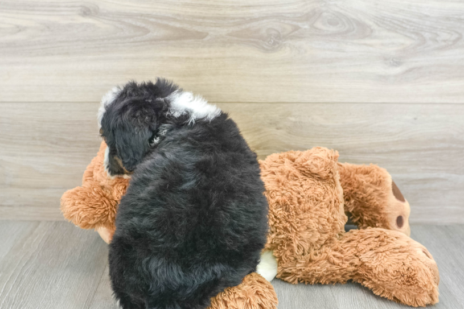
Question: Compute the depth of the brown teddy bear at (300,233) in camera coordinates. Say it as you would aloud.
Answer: sixty-four centimetres

